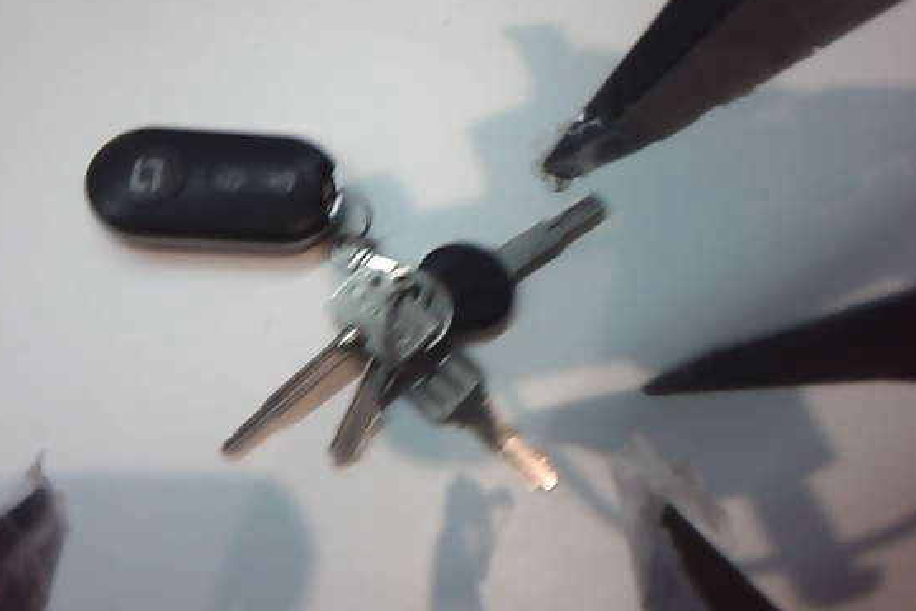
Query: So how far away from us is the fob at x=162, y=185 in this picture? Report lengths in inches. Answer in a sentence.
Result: Along the camera's viewing axis, the fob at x=162, y=185 is 7.9 in out.
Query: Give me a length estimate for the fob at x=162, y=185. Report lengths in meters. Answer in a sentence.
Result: The physical length of the fob at x=162, y=185 comes to roughly 0.069 m.
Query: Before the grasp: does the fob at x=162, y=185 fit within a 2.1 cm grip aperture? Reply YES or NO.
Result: NO
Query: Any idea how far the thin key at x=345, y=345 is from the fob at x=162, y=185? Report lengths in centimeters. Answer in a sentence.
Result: The direct distance between the thin key at x=345, y=345 and the fob at x=162, y=185 works out to 6.5 cm.
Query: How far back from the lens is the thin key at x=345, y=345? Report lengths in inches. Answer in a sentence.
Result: Along the camera's viewing axis, the thin key at x=345, y=345 is 7.9 in out.
